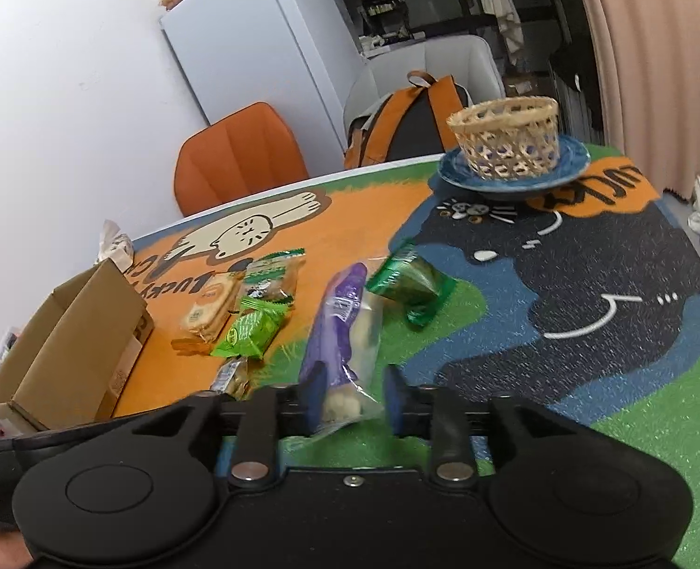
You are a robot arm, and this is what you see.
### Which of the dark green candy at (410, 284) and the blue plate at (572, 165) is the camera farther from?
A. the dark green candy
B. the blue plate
B.

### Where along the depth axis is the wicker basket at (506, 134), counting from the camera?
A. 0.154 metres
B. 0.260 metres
B.

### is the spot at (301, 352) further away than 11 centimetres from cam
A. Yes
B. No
A.

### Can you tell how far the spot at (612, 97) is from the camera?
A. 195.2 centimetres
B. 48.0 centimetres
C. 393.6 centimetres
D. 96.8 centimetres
D.

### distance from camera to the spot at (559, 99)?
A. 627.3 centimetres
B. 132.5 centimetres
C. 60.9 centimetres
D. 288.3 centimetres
B.

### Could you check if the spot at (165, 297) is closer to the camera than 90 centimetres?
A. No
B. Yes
B.

